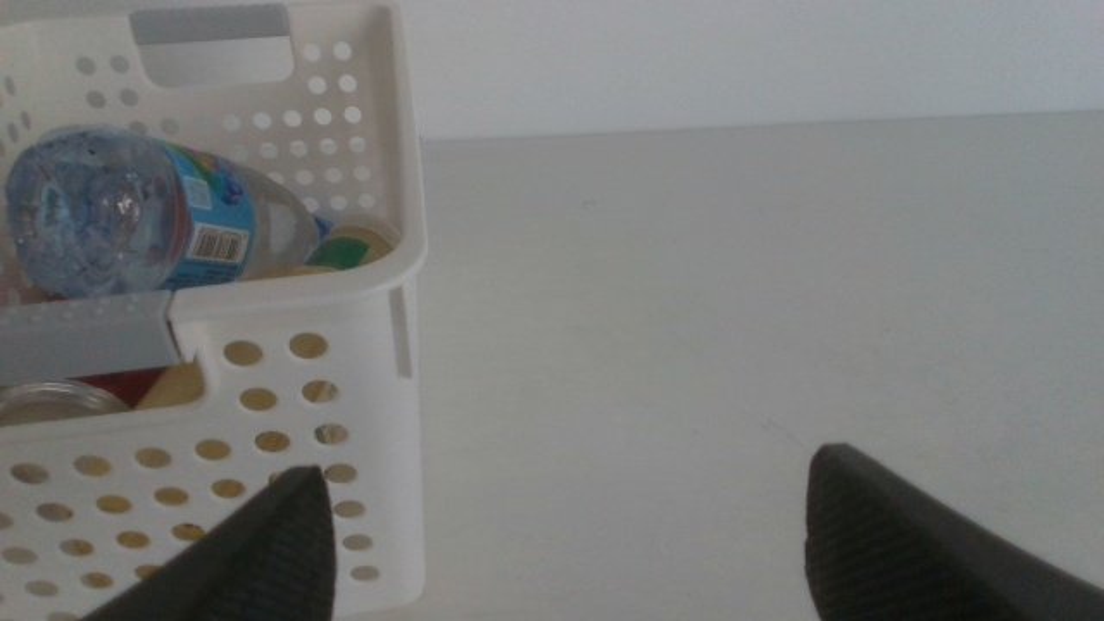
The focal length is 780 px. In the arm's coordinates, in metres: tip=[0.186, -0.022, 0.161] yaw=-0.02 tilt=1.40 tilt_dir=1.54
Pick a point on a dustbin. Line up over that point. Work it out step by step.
Dustbin: at (328, 397)
Where the gripper would land: below the picture
Offset right in the picture ≈ -0.062 m
Offset up in the picture ≈ 0.075 m
Picture right, in the arm's axes = (cos(yaw), sin(yaw)) = (cos(-0.02), sin(-0.02)) = (1.000, -0.020)
Picture up, in the arm's axes = (-sin(yaw), cos(yaw)) = (0.020, 1.000)
Move = offset right * picture right + offset up * picture up = -0.062 * (1.000, -0.020) + 0.075 * (0.020, 1.000) = (-0.060, 0.076) m
New position = tip + move = (0.186, -0.022) + (-0.060, 0.076) = (0.126, 0.054) m
Distance to move = sqrt((-0.060)^2 + 0.076^2) = 0.097 m
Lined up to begin with (within 0.02 m)? 0.097 >= 0.02, so no
